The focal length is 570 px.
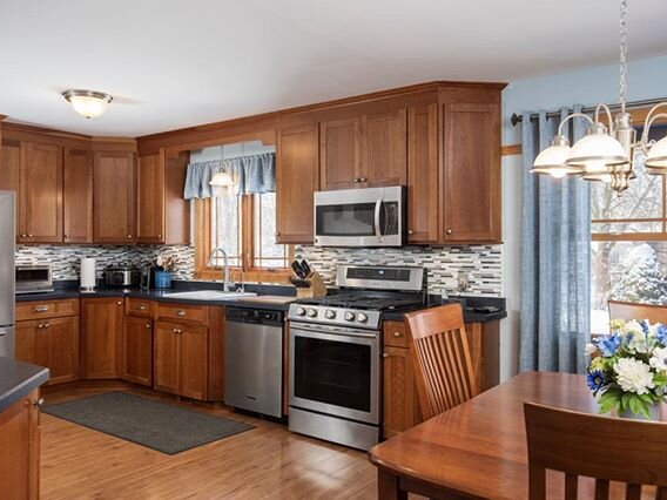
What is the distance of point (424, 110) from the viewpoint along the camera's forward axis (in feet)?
12.4

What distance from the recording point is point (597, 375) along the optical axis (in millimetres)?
1508

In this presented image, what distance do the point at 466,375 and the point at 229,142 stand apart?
11.0ft

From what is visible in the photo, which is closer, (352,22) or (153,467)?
(352,22)

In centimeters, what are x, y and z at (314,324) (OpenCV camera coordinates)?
(-13, 50, 384)

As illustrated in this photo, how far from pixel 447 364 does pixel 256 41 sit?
1918 mm

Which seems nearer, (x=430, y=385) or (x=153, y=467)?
(x=430, y=385)

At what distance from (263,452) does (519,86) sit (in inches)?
112

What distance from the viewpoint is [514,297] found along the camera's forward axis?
147 inches

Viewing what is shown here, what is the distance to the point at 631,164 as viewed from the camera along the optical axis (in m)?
1.77

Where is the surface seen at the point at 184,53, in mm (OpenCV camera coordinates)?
(-830, -1099, 3189)

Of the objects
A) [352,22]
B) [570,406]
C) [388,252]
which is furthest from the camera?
[388,252]

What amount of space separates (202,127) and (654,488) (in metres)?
4.52

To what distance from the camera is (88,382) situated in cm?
520

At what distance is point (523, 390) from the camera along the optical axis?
7.07 feet

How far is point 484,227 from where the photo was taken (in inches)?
146

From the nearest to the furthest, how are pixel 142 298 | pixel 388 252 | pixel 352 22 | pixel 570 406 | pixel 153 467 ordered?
pixel 570 406 → pixel 352 22 → pixel 153 467 → pixel 388 252 → pixel 142 298

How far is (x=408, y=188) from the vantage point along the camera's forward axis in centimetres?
386

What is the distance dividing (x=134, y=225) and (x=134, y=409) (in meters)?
1.91

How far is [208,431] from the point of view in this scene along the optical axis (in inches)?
156

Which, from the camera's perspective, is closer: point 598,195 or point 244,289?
point 598,195

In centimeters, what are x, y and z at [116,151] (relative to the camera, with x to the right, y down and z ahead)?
(-212, -96, 557)

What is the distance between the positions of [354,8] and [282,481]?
8.03 feet
